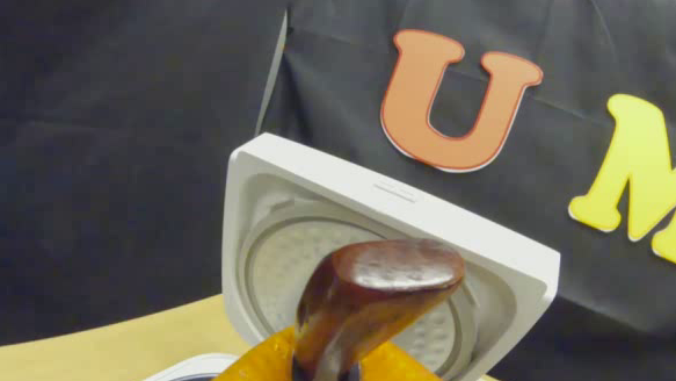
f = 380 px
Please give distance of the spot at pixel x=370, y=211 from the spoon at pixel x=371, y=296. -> Roughly 13.0 cm
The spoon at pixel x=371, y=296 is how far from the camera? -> Roughly 7.0 cm
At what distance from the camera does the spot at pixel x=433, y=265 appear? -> Roughly 7.5 cm
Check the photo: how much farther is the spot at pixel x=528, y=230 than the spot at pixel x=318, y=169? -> Roughly 45.0 cm
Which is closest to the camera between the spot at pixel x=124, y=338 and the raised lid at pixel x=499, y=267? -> The raised lid at pixel x=499, y=267
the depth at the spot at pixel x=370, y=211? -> Roughly 19.9 cm
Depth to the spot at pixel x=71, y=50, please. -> Roughly 72.3 cm
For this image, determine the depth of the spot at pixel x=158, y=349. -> Roughly 45.0 cm
